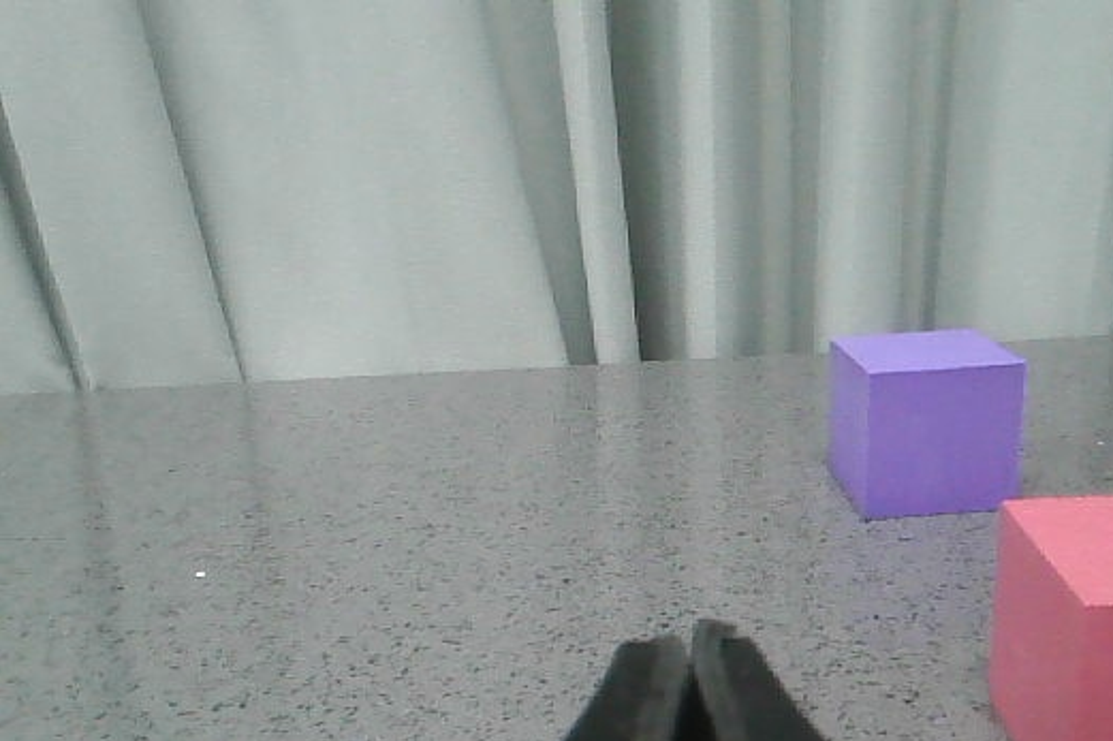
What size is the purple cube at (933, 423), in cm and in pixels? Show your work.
True size ≈ 7.8 cm
Edge pixels: (829, 423), (1020, 423)
Apparent size = 1020 − 829 = 191 px
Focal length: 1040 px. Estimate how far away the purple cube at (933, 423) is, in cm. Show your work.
Distance = focal length × true size ÷ apparent size = 1040 × 7.8 ÷ 191 = 42.5 cm
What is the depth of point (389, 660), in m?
0.324
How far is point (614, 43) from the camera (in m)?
0.615
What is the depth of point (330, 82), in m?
0.593
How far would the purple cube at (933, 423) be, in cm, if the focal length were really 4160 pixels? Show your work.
Distance = focal length × true size ÷ apparent size = 4160 × 7.8 ÷ 191 = 169.9 cm
